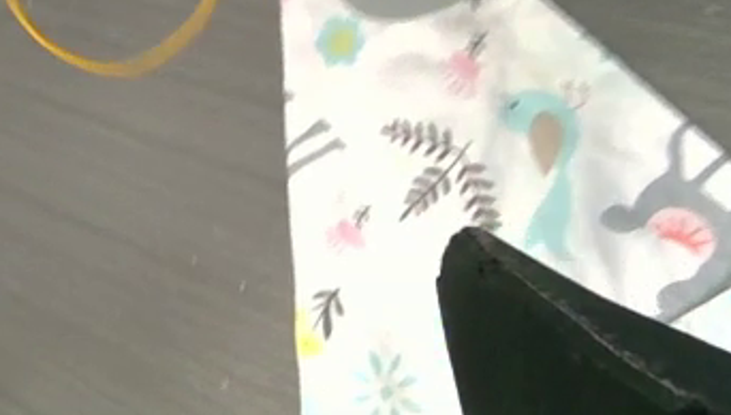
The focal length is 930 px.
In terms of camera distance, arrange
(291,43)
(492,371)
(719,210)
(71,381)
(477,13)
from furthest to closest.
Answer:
(71,381), (291,43), (477,13), (719,210), (492,371)

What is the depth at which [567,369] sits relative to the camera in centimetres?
10.5

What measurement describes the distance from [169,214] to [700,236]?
0.277m

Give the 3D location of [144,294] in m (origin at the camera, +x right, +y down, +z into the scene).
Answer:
(-0.132, 0.052, 0.543)

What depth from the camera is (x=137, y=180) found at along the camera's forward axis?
1.783ft

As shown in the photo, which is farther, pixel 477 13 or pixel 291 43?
pixel 291 43

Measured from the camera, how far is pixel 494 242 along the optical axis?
5.37 inches

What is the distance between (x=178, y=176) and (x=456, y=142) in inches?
6.60

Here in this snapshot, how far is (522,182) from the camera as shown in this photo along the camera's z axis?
45.0 centimetres

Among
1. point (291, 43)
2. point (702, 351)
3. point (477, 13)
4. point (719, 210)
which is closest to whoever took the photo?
point (702, 351)

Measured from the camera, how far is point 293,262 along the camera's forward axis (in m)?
0.495

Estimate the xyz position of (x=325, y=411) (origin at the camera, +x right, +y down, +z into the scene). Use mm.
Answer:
(-22, 102, 480)

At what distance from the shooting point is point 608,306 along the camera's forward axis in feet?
0.368

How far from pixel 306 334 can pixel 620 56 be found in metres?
0.204

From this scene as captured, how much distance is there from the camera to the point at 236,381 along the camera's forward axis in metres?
0.520

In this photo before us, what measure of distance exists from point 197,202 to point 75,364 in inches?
5.42

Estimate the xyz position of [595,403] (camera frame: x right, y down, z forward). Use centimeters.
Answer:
(2.2, 1.9, 9.8)

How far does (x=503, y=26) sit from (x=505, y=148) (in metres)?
0.058

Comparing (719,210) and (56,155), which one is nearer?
(719,210)

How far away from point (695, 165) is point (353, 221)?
0.523ft

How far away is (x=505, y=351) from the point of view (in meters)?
0.123

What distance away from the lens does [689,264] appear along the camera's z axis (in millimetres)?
425

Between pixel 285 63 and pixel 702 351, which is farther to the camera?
pixel 285 63
